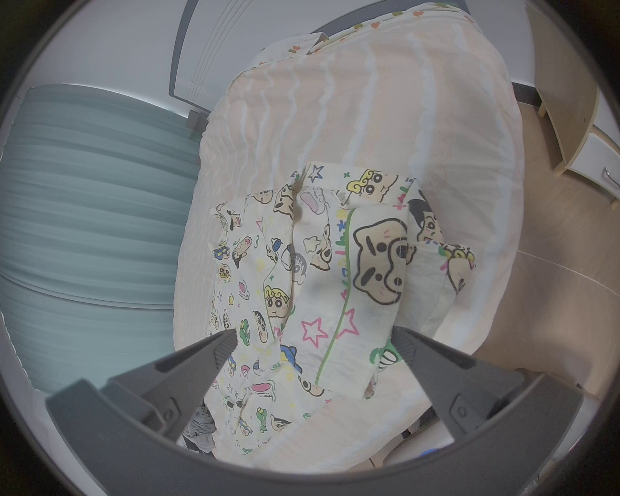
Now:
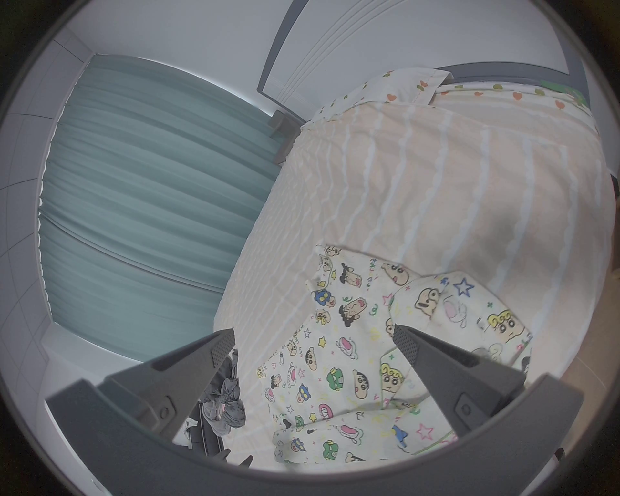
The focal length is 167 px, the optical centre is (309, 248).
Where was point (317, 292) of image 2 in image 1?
[216, 250]
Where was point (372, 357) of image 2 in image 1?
[258, 288]
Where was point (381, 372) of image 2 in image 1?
[265, 297]
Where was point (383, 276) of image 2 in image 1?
[253, 202]
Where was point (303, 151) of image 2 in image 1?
[206, 137]
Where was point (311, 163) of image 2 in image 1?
[212, 145]
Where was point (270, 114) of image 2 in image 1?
[186, 116]
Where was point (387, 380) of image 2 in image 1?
[270, 304]
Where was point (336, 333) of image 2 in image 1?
[235, 281]
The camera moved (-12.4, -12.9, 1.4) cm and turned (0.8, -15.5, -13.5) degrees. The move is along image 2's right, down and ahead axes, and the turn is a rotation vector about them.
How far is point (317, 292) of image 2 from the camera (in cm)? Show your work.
Match in image 1: (216, 250)
Lens distortion: too large to triangulate
Estimated depth: about 37.9 cm
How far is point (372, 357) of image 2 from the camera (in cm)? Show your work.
Match in image 1: (258, 288)
Lens distortion: too large to triangulate
Estimated depth: about 23.5 cm
